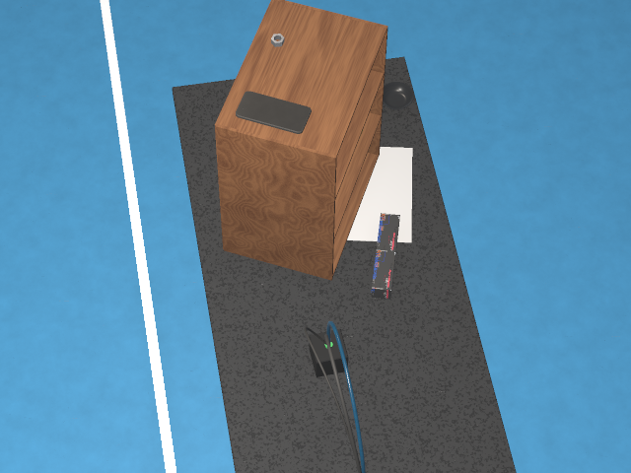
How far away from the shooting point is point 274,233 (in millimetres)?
3764

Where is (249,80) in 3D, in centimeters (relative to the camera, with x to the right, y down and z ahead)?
(-14.1, -33.5, 357.4)

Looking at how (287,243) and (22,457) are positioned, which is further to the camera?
(22,457)

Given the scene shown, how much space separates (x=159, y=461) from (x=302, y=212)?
118.5 cm

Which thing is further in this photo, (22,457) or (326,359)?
(22,457)

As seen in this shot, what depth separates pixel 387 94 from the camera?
13.631 ft

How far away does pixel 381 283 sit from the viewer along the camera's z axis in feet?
12.466

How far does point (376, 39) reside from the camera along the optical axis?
364.0 centimetres

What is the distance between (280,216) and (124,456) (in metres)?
1.166

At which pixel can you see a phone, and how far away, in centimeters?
(273, 112), 351.4 centimeters

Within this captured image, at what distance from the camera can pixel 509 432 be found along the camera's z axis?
461.4 cm

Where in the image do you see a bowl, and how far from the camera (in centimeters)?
[397, 96], 415.4 centimeters

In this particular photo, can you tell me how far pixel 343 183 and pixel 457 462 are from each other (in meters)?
0.688

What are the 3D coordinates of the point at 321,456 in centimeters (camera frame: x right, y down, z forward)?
(1.4, 47.6, 359.8)

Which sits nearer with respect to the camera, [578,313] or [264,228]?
[264,228]

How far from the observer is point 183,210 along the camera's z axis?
502.4 centimetres

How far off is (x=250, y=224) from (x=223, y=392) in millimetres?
386

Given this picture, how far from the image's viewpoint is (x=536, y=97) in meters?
5.281

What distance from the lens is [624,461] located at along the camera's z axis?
456.7cm
